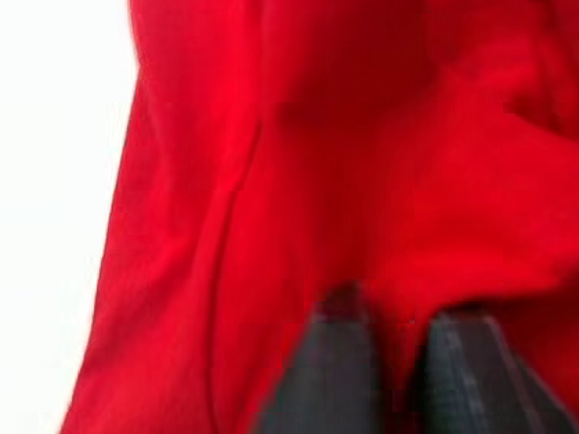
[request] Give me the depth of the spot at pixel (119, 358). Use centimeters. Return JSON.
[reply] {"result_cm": 10.6}
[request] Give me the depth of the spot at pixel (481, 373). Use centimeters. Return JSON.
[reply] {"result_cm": 6.4}
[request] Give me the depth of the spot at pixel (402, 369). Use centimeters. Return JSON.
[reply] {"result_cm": 7.5}
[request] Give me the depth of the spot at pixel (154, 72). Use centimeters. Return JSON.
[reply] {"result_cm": 12.3}
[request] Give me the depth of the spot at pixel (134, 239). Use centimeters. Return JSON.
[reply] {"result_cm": 11.9}
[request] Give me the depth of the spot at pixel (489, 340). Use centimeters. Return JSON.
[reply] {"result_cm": 6.9}
